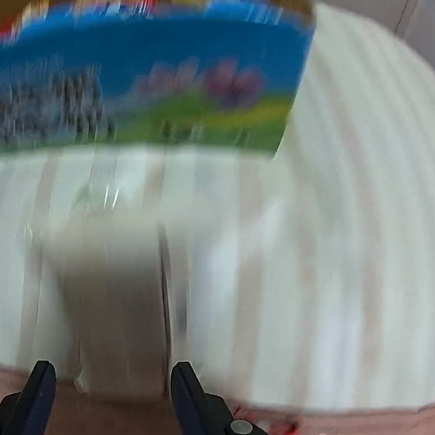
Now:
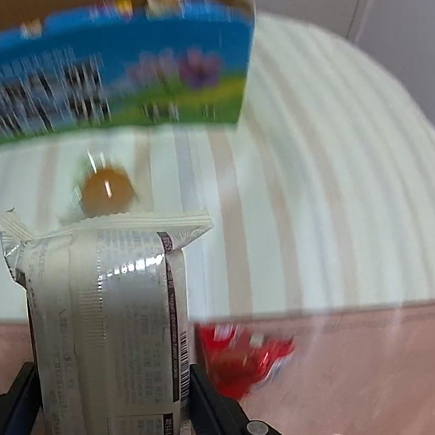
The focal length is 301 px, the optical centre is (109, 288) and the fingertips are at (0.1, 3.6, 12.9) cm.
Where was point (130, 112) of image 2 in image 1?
[142, 130]
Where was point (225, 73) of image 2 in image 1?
[266, 93]
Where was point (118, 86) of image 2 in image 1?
[126, 101]
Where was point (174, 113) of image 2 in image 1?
[197, 134]
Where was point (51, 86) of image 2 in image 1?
[42, 100]
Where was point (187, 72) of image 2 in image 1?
[217, 88]
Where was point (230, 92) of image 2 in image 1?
[271, 116]
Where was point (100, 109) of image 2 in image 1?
[104, 126]
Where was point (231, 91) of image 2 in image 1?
[272, 115]
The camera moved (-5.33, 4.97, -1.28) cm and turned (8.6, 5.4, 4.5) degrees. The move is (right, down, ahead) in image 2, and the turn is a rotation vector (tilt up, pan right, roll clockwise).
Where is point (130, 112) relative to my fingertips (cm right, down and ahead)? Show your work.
Match in image 1: (142, 130)
Lens distortion: too large to triangulate
Estimated depth ≈ 22.2 cm
Right of the camera ≈ 1.8 cm
Down from the camera ≈ -14.8 cm
From the fingertips = (right, down, depth) - fingertips = (1.8, -14.8, 22.2) - (0.1, 3.6, 12.9) = (1.7, -18.4, 9.3) cm
Between the fingers? no
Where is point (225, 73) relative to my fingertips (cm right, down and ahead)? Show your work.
Match in image 1: (266, 93)
Lens distortion: too large to triangulate
Estimated depth ≈ 17.1 cm
Right of the camera ≈ 8.7 cm
Down from the camera ≈ -16.2 cm
From the fingertips = (right, down, depth) - fingertips = (8.7, -16.2, 17.1) - (0.1, 3.6, 12.9) = (8.6, -19.8, 4.2) cm
Between the fingers? no
